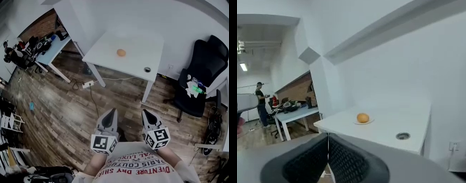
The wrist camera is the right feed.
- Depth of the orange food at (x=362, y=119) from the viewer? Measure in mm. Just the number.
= 706
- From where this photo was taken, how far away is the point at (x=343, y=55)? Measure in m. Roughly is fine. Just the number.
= 1.28
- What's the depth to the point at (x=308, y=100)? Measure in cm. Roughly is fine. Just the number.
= 169
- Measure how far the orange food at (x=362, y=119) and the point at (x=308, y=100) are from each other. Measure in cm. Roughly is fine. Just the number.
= 127
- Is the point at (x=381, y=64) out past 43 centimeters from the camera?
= yep
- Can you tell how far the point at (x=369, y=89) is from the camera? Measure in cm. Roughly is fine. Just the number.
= 115
